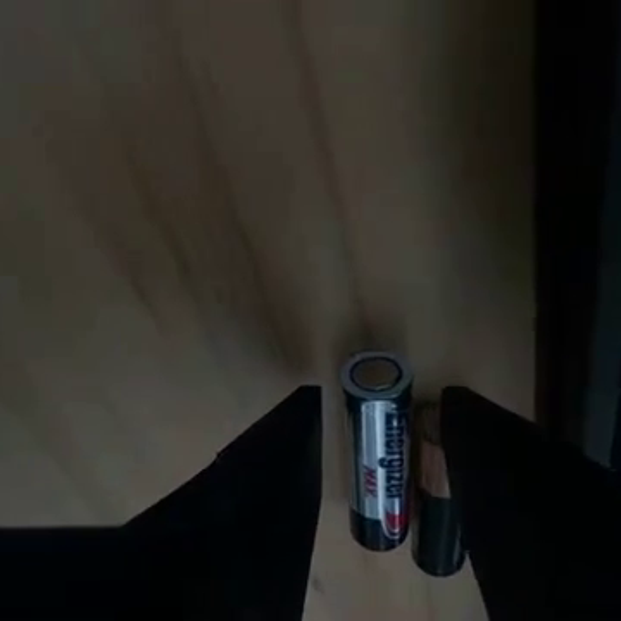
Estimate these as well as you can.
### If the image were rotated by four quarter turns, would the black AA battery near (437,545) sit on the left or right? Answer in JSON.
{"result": "right"}

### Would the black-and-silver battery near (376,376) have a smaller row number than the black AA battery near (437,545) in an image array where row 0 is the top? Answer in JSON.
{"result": "yes"}

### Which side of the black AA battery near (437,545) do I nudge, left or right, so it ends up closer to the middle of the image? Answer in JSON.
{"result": "right"}

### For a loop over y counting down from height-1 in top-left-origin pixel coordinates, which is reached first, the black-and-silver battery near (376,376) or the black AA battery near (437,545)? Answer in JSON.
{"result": "the black AA battery"}

